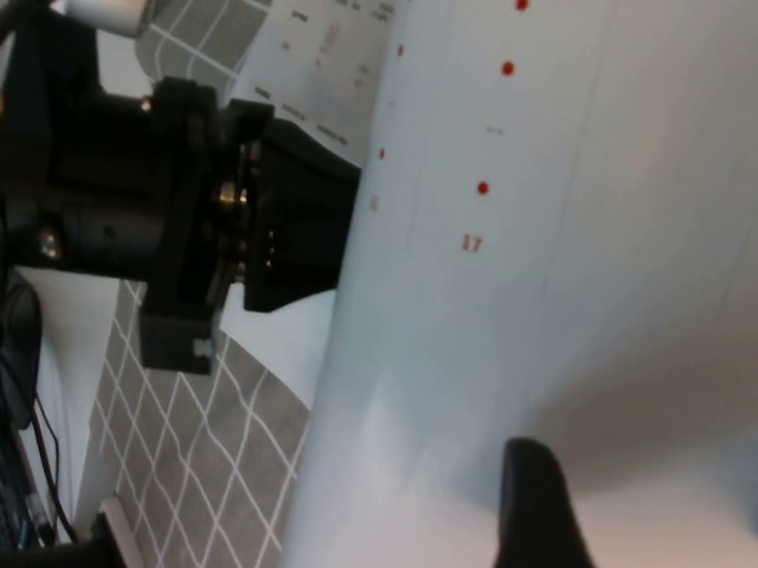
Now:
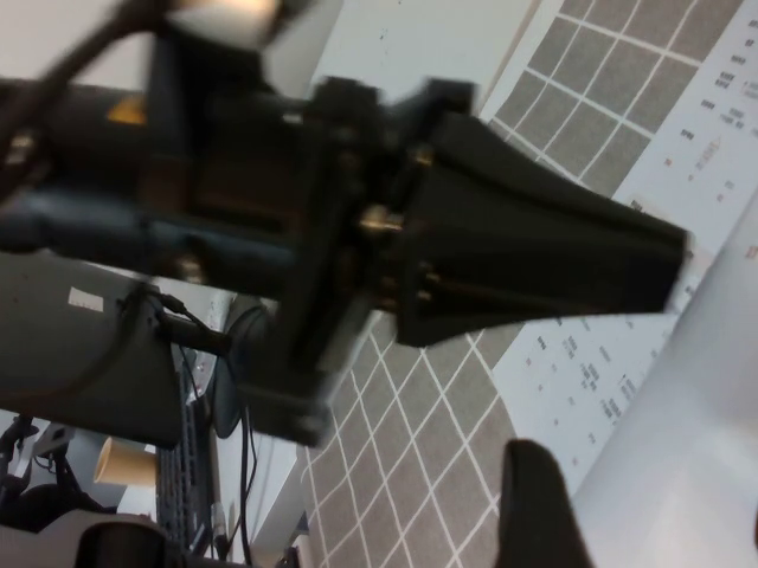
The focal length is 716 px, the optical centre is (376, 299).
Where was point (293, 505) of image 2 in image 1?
[101, 473]
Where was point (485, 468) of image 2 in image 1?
[234, 383]
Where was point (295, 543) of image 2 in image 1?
[101, 509]
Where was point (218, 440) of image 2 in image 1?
[20, 432]
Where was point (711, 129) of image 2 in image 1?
[326, 11]
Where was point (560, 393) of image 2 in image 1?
hidden
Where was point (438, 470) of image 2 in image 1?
[201, 397]
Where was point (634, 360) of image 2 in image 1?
hidden
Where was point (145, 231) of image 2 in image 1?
moved
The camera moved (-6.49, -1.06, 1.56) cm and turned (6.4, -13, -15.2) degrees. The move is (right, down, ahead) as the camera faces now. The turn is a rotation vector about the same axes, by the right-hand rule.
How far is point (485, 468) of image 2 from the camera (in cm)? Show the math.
In image 1: (234, 383)
Lens distortion: small
With the camera's turn undone = (234, 383) rotated by (-6.4, 13, 15.2) degrees = (368, 443)
Parallax in x = 368 - 485 = -117 px
Pixels from centre = 368 - 376 = -8 px
Depth = (focal length × move right - pixels from centre × move ahead) / parallax = (716 × (-6.49) - (-8) × 1.56) / (-117) = (-4646.84 - (-12.48)) / (-117) = -4634.36 / (-117) = 39.6 cm
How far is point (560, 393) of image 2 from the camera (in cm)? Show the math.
In image 1: hidden, so can't triangulate
Depth ≈ 36.2 cm
